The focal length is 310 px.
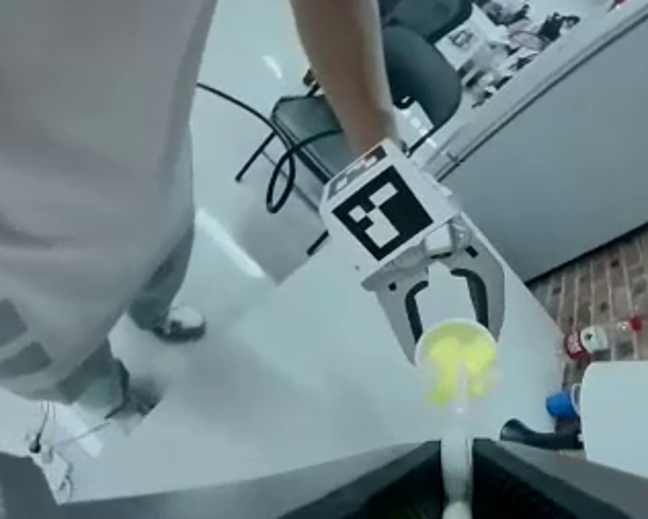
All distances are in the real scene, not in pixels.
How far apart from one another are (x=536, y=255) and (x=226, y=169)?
1.27 metres

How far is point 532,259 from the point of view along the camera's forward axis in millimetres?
870

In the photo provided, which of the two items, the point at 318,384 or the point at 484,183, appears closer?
the point at 318,384

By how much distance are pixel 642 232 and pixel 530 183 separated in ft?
1.38

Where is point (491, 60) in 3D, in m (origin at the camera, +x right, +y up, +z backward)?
(1.575, 2.223, -2.730)

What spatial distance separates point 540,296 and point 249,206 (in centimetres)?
118.3

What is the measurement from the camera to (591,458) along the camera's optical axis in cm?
22.1

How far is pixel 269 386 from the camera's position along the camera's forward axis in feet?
1.17

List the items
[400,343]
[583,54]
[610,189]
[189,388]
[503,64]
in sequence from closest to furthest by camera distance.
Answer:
[400,343]
[189,388]
[583,54]
[610,189]
[503,64]

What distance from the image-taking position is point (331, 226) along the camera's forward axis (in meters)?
0.21

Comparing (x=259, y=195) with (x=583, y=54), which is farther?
(x=259, y=195)

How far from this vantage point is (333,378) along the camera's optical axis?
15.23 inches

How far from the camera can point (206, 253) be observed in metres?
1.19

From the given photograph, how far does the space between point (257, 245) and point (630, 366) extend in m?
1.22

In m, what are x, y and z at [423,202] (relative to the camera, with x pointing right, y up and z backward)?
(0.064, 0.039, -0.199)

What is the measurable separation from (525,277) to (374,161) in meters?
0.98

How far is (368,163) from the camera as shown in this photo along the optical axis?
0.696 feet

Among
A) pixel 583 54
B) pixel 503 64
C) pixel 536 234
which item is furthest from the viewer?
pixel 503 64

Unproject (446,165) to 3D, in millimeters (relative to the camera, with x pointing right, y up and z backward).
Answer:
(358, 304, -902)

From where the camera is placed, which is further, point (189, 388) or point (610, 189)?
point (610, 189)

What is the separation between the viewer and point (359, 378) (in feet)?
1.31

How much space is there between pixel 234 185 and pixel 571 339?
1.33m

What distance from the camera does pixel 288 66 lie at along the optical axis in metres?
1.92
